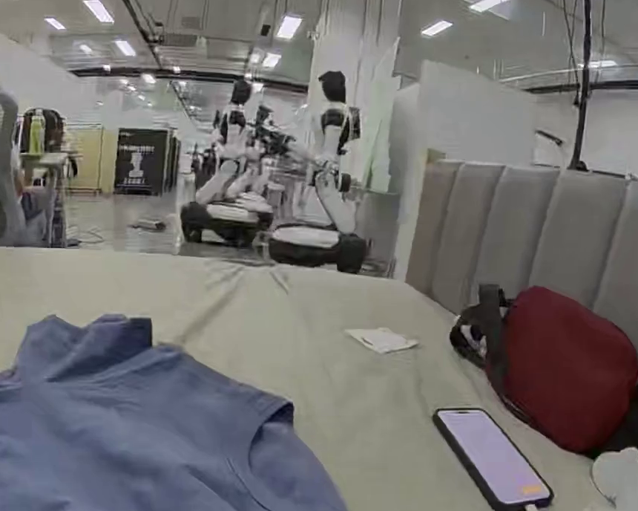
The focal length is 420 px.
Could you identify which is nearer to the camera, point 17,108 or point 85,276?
point 85,276

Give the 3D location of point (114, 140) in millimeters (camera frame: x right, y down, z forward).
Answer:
(-3227, -2061, 6366)

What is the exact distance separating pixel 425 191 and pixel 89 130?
22.176 ft

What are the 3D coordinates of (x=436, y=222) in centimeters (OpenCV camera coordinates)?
(29.2, -9.0, 104.8)

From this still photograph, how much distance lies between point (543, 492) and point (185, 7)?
26.572ft

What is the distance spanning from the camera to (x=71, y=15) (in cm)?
584.9

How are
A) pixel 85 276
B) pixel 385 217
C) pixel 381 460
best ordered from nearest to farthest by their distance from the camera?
pixel 381 460
pixel 85 276
pixel 385 217

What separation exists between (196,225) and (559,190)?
3.334 metres

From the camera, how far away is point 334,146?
9.678 feet

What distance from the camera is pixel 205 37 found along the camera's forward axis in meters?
6.934

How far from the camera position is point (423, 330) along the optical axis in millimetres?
766

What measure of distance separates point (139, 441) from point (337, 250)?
272.1 cm

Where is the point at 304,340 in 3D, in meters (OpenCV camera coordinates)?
(-0.020, 0.123, 0.609)

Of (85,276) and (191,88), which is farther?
(191,88)

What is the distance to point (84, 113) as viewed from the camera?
20.830 ft

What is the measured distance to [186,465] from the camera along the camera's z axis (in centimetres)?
26.9

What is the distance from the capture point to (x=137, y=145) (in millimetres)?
6491

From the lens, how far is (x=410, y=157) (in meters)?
3.172

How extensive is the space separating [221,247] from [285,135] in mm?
1257

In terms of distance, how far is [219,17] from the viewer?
6.767 metres

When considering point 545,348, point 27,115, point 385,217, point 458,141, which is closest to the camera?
point 545,348

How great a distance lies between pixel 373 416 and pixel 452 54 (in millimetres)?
7720

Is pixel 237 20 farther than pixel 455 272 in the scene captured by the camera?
Yes
